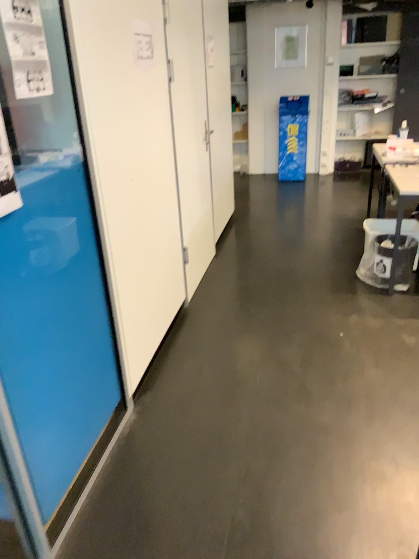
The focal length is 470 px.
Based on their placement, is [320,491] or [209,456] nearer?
[320,491]

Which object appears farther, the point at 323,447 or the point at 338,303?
the point at 338,303

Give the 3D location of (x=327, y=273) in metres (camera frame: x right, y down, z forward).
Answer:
(0.91, 0.00, 3.59)

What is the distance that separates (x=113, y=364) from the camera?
2.14 metres

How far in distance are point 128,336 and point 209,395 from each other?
52 centimetres

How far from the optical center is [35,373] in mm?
1509

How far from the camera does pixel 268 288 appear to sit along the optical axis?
341cm

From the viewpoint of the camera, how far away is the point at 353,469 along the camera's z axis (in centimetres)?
187

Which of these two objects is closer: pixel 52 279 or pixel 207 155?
pixel 52 279

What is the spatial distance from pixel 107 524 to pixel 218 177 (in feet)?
10.1

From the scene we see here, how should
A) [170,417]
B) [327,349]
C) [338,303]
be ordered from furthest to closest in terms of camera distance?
[338,303]
[327,349]
[170,417]

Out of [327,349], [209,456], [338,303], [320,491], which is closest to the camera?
[320,491]

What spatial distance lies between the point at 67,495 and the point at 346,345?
1.67 metres

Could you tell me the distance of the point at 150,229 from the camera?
8.13 ft

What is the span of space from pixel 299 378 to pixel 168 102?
5.62 feet

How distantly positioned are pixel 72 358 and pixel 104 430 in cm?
53

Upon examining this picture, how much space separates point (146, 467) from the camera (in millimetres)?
1935

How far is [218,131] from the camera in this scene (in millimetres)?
4090

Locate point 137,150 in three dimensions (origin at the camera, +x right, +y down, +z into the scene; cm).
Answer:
(-34, -59, 224)

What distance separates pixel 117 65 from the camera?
76.9 inches

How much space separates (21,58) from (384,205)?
3.03 meters

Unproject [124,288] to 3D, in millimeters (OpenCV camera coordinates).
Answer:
(-381, 67, 2115)

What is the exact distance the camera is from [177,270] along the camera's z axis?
9.99ft
